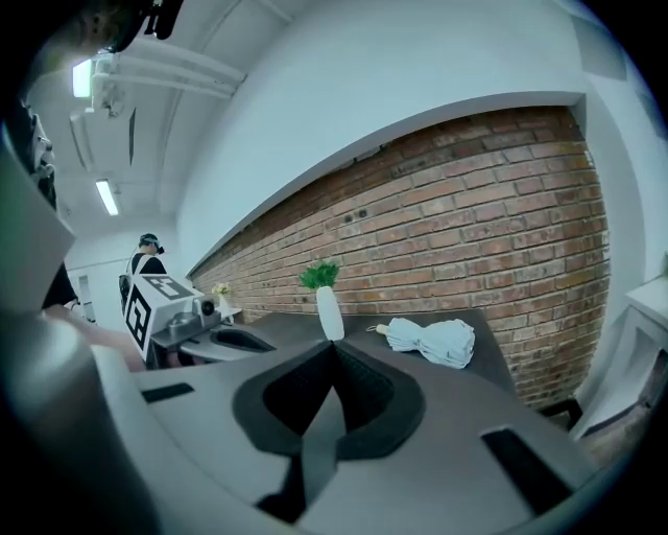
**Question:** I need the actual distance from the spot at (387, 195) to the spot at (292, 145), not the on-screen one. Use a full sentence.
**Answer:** The spot at (292, 145) lies at a distance from the spot at (387, 195) of about 49 cm.

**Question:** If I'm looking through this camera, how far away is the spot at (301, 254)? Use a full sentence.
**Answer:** Looking through the camera, the spot at (301, 254) is about 87 cm away.

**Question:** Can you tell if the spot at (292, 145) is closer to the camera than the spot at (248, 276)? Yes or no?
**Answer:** Yes

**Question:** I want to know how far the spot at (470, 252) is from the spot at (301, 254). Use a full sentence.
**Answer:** The distance separating the spot at (470, 252) and the spot at (301, 254) is roughly 78 cm.

